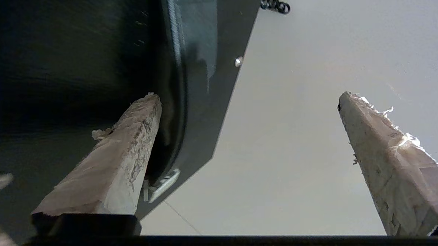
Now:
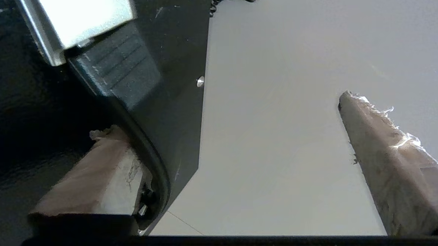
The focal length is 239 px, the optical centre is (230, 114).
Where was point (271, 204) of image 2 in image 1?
[280, 214]
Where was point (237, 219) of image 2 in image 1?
[242, 223]
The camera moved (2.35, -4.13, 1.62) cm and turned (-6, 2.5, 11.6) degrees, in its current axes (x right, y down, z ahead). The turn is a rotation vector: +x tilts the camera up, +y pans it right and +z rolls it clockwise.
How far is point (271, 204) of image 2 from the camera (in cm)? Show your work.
In image 1: (280, 214)
Lens distortion: small
With the camera's turn undone = (280, 214) rotated by (6, -2.5, -11.6) degrees = (283, 175)
Shift in y = 175 - 204 = -29 px
Pixels from centre = 175 - 114 = 61 px
Depth = (focal length × move down - pixels from centre × move ahead) / shift = (239 × (-4.13) - 61 × 1.62) / (-29) = (-987.07 - 98.82) / (-29) = -1085.89 / (-29) = 37.4 cm
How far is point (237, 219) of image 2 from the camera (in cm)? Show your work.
In image 1: (242, 223)
Lens distortion: small
With the camera's turn undone = (242, 223) rotated by (6, -2.5, -11.6) degrees = (250, 191)
Shift in y = 191 - 219 = -28 px
Pixels from centre = 191 - 114 = 77 px
Depth = (focal length × move down - pixels from centre × move ahead) / shift = (239 × (-4.13) - 77 × 1.62) / (-28) = (-987.07 - 124.74) / (-28) = -1111.81 / (-28) = 39.7 cm
